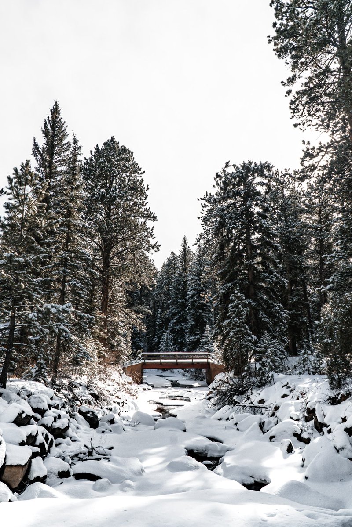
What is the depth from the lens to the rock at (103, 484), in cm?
548.4
